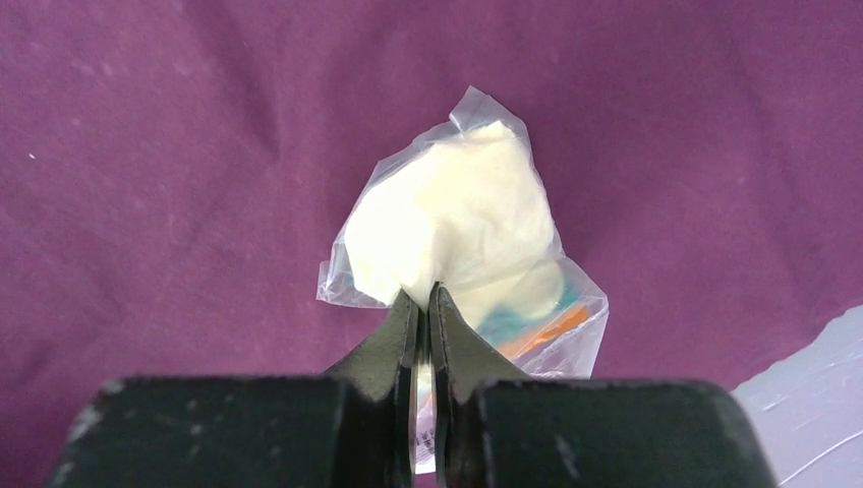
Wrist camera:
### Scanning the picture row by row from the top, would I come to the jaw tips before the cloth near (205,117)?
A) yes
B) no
B

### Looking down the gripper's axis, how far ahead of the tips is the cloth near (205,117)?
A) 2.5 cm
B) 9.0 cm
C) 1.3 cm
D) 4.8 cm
A

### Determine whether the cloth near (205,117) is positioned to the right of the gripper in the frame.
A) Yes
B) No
B

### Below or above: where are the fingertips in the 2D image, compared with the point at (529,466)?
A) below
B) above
B

